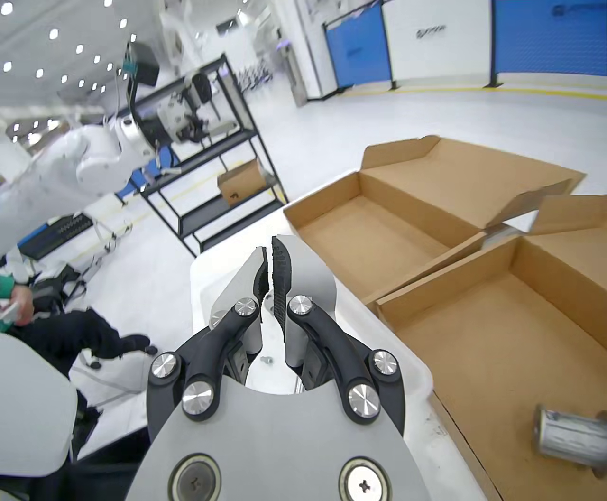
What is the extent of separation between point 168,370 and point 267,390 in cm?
31.3

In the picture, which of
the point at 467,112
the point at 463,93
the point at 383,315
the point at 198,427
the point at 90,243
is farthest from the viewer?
the point at 90,243

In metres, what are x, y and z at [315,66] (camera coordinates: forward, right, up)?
(3.752, 0.434, 2.982)

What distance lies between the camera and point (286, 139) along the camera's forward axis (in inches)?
128.36

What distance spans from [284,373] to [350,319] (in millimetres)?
127

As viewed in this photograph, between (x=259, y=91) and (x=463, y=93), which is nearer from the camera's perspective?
(x=463, y=93)

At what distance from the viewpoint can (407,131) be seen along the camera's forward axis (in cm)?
215.3

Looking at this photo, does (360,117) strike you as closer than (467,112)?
No

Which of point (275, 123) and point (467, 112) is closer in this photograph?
point (467, 112)

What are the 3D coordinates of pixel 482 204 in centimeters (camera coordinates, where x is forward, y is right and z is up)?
(35.3, 31.9, 6.1)

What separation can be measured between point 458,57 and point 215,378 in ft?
12.55

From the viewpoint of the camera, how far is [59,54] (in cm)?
343.8

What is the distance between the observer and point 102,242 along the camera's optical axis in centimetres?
290.5

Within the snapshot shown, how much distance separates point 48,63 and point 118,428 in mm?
5731

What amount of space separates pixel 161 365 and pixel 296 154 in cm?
283.1

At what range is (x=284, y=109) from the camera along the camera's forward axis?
438.9 cm

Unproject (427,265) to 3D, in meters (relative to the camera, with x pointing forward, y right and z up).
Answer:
(0.302, 0.188, -0.033)

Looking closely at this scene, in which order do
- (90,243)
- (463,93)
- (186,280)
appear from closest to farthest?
1. (186,280)
2. (463,93)
3. (90,243)

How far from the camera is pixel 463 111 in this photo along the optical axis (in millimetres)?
2063

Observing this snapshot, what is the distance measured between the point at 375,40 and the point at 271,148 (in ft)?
7.15

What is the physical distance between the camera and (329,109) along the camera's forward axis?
3641 millimetres

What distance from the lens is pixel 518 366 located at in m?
0.23

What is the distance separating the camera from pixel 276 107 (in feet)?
14.50
